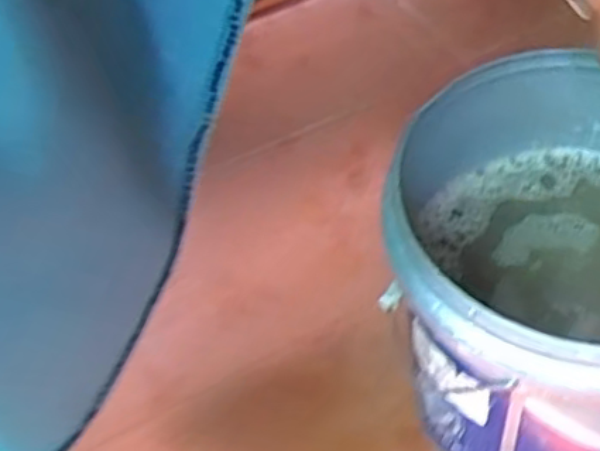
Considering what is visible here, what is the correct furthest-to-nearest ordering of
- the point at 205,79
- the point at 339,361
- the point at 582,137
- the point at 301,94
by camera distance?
1. the point at 301,94
2. the point at 339,361
3. the point at 582,137
4. the point at 205,79

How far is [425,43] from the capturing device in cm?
107.3

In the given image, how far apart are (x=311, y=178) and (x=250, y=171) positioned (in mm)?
64

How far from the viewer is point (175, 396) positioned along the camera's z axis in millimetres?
736

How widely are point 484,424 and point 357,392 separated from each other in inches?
6.84

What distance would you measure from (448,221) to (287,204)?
0.897ft

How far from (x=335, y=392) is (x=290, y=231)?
196 millimetres

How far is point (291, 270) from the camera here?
0.82m

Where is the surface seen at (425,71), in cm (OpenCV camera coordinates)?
(15.3, -18.3, 101.1)

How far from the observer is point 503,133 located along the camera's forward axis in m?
0.64

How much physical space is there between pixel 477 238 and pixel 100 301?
288 mm

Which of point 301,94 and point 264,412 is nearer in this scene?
point 264,412

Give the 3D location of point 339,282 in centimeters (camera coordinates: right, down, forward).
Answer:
(4.0, 5.5, 80.8)

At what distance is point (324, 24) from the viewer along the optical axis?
3.609 feet

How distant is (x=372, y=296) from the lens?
780mm

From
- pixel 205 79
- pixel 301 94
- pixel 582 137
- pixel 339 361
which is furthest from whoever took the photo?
pixel 301 94

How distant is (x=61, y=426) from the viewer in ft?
1.53

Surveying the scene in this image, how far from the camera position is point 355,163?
0.92m

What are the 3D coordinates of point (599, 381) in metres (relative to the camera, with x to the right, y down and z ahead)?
(0.168, 0.087, 0.449)

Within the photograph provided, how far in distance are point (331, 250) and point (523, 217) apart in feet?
0.81

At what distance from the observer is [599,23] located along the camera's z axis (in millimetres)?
415

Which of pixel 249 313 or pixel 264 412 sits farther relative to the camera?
pixel 249 313

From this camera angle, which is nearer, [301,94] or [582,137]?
[582,137]
